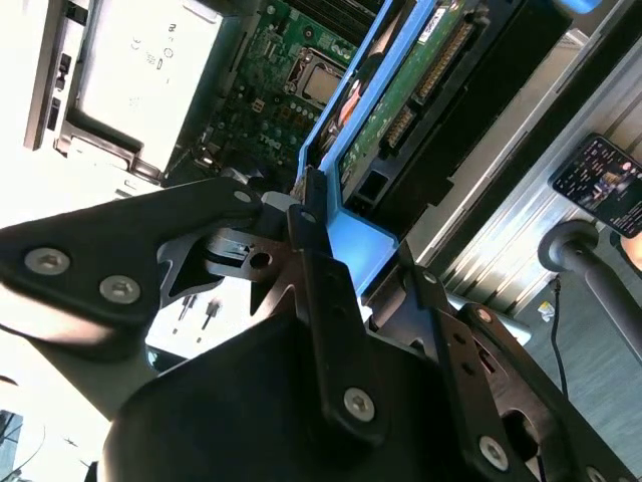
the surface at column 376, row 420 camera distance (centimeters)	6
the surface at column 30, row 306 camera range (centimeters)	6
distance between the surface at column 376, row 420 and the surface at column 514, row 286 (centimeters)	59
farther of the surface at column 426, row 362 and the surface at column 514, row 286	surface at column 514, row 286
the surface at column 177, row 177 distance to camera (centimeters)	35
